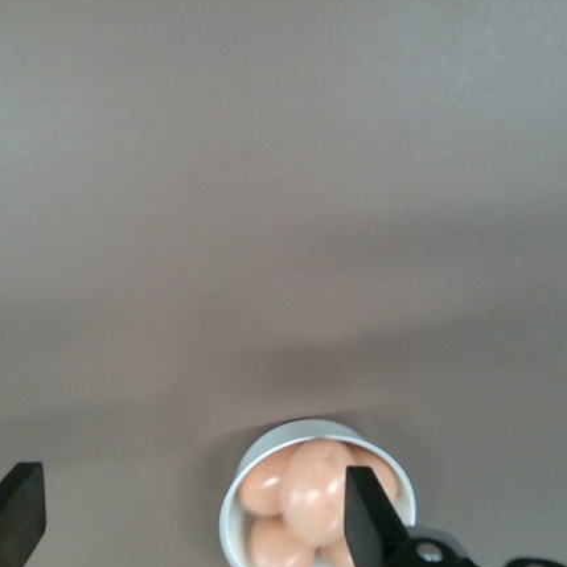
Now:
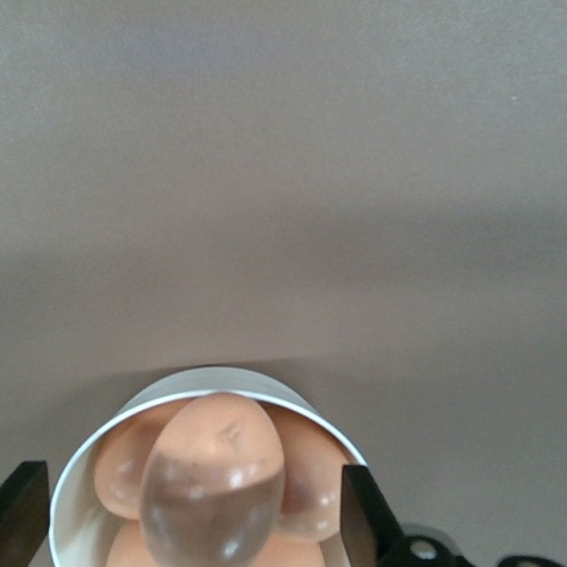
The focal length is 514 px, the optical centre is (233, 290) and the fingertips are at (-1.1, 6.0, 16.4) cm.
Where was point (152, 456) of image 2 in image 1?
[287, 477]
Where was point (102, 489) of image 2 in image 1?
[249, 498]
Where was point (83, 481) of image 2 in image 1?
[236, 495]
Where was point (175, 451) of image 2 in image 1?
[301, 473]
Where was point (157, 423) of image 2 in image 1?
[285, 458]
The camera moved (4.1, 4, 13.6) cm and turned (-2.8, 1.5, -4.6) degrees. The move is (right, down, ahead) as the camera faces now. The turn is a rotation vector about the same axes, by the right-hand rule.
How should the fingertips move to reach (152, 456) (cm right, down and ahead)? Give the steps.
Match in image 1: (287, 477)
Lens distortion: small
Without the rotation = (287, 477) rotated by (2.8, -1.5, 4.6) degrees = (259, 452)
Parallax in x = 259 - 152 = 107 px
Pixels from centre = 259 - 233 = 26 px
Depth = (focal length × move right - pixels from centre × move ahead) / parallax = (514 × 4.1 - 26 × 13.6) / 107 = (2107.4 - 353.6) / 107 = 1753.8 / 107 = 16.4 cm
Right of the camera = (x - centre x) × depth / focal length = (152 - 233) × 16.4 / 514 = -2.6 cm
Down from the camera = (y - centre y) × depth / focal length = (456 - 290) × 16.4 / 514 = 5.3 cm
Offset = (right, down, depth) - fingertips = (-2.6, 5.3, 16.4) - (-1.1, 6.0, 16.4) = (-1.5, -0.7, 0.0) cm
Between the fingers? yes
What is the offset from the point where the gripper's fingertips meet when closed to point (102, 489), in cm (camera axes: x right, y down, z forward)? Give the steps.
Match in image 1: (249, 498)
Lens distortion: small
Without the rotation = (249, 498) rotated by (2.8, -1.5, 4.6) degrees = (220, 469)
Parallax in x = 220 - 102 = 118 px
Pixels from centre = 220 - 233 = -13 px
Depth = (focal length × move right - pixels from centre × move ahead) / parallax = (514 × 4.1 - (-13) × 13.6) / 118 = (2107.4 - (-176.8)) / 118 = 2284.2 / 118 = 19.4 cm
Right of the camera = (x - centre x) × depth / focal length = (102 - 233) × 19.4 / 514 = -4.9 cm
Down from the camera = (y - centre y) × depth / focal length = (489 - 290) × 19.4 / 514 = 7.5 cm
Offset = (right, down, depth) - fingertips = (-4.9, 7.5, 19.4) - (-1.1, 6.0, 16.4) = (-3.8, 1.5, 3.0) cm
Between the fingers? no
